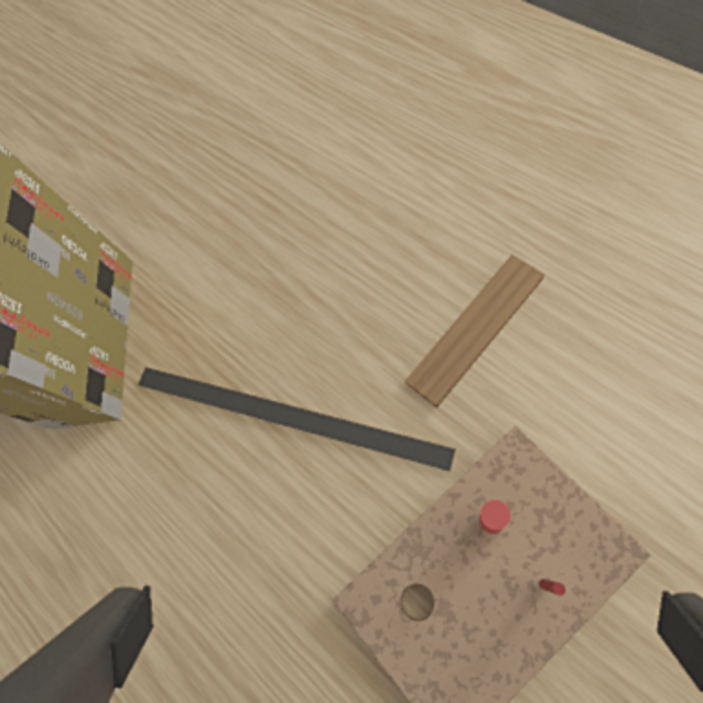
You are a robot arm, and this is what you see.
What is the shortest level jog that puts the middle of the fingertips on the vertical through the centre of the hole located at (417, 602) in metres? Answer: 0.013
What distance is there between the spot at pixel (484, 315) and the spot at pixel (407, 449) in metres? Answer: 0.074
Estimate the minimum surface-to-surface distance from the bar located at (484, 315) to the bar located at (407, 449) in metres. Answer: 0.017
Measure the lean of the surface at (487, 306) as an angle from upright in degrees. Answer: 90
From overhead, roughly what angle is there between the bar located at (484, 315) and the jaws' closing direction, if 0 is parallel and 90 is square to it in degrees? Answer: 50
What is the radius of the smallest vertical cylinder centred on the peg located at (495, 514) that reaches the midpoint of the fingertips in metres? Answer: 0.033
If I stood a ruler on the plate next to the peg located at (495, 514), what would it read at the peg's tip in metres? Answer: 0.031
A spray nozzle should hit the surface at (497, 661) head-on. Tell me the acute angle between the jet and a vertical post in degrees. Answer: 0
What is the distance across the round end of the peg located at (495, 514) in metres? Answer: 0.011
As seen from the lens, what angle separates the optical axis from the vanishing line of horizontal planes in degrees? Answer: 66
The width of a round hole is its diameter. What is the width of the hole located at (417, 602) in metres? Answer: 0.014
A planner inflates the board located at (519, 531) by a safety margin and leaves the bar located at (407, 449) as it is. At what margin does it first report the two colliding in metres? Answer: 0.006
